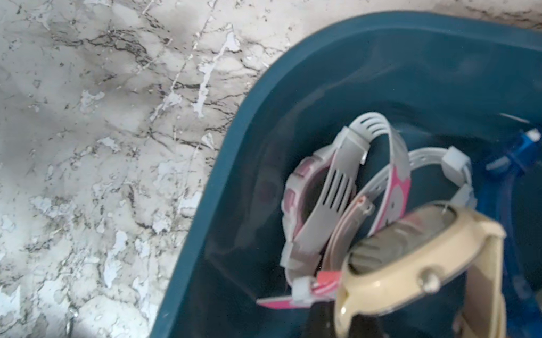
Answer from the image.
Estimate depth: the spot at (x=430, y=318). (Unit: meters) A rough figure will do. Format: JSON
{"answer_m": 0.14}
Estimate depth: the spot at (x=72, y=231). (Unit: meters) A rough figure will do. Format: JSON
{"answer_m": 0.20}
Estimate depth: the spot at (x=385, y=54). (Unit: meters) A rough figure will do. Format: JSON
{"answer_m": 0.10}
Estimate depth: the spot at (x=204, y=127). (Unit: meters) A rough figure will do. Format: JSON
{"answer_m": 0.18}
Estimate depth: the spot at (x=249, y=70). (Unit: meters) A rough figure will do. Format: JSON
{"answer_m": 0.18}
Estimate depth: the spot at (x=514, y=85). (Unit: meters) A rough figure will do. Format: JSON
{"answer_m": 0.10}
